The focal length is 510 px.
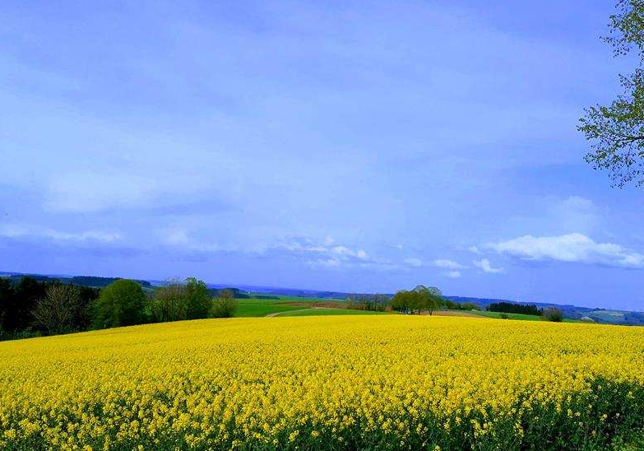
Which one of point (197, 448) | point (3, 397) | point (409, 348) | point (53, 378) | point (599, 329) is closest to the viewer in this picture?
point (197, 448)

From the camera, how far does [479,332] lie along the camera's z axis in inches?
1008

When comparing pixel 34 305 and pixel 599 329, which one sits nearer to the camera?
pixel 599 329

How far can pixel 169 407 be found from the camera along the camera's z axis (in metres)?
11.7

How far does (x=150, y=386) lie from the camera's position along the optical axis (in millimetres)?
13446

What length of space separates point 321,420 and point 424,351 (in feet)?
32.6

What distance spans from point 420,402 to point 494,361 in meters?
5.73

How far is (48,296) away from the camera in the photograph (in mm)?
72021

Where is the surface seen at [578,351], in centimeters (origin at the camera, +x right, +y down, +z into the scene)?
(985, 481, 1938)

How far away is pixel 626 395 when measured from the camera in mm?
11112

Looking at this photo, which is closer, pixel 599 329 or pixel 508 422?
pixel 508 422

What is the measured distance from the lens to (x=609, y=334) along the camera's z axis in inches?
983

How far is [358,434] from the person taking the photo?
8681 millimetres

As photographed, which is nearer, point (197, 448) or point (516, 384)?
point (197, 448)

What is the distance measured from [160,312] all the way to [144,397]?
69.5 m

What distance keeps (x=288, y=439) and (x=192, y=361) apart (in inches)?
419

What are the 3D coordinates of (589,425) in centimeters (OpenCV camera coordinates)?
(540, 404, 1022)

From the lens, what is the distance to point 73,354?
2408 cm

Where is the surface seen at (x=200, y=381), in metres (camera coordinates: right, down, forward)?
(-3.24, 4.17, 14.07)

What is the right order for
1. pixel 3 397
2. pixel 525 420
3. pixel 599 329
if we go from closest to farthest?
pixel 525 420 < pixel 3 397 < pixel 599 329

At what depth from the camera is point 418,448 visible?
852 cm

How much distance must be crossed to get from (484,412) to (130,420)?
7.42 metres

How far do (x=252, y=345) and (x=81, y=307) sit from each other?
60275 mm
